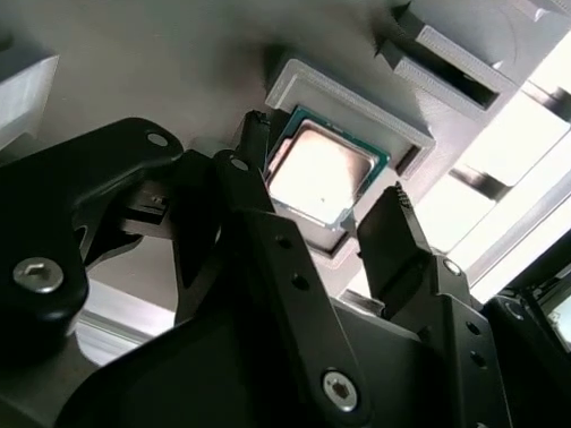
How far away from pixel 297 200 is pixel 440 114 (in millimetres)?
59

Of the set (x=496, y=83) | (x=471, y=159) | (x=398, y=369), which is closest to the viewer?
(x=398, y=369)

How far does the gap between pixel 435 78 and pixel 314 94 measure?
3.8 centimetres

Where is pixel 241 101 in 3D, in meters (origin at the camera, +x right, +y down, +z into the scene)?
(-0.015, -0.040, 0.156)

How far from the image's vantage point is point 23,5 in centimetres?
14.0

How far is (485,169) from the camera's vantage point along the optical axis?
177mm

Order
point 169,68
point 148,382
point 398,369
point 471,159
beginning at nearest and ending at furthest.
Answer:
1. point 148,382
2. point 398,369
3. point 169,68
4. point 471,159

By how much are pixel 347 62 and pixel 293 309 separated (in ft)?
0.330

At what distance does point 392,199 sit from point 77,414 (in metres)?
0.114

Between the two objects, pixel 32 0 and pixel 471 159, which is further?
pixel 471 159

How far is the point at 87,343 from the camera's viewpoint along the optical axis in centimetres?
24.0

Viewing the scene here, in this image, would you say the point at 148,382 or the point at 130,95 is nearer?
the point at 148,382

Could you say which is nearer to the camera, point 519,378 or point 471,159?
point 519,378

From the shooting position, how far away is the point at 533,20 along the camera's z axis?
0.455ft

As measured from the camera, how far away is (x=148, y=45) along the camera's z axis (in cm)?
14.6

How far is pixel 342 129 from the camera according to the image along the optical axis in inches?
5.93

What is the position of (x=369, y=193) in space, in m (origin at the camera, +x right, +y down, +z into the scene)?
(0.033, -0.008, 0.174)

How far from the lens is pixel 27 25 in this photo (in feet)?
0.471

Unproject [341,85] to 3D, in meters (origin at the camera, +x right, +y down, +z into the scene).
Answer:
(0.018, -0.041, 0.141)

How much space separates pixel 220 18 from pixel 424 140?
7.8 centimetres

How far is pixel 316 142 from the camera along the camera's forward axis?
0.149 metres

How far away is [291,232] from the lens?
93mm

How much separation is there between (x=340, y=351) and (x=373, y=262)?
2.96 inches
